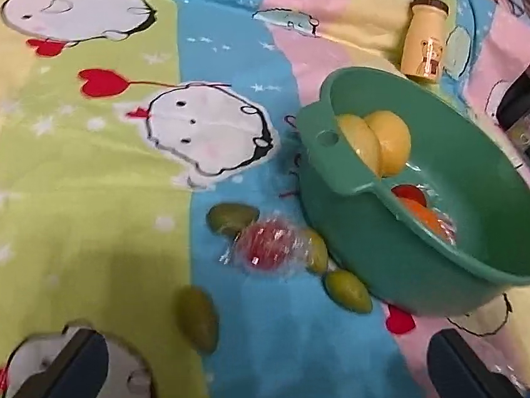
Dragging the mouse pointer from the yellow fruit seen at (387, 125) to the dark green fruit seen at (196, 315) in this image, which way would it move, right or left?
left
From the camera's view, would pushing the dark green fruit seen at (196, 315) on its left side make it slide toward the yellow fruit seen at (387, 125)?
yes
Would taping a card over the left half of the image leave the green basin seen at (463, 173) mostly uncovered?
yes
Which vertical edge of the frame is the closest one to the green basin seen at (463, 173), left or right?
right
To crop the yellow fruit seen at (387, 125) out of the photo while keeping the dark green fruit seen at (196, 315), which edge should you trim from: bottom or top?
top
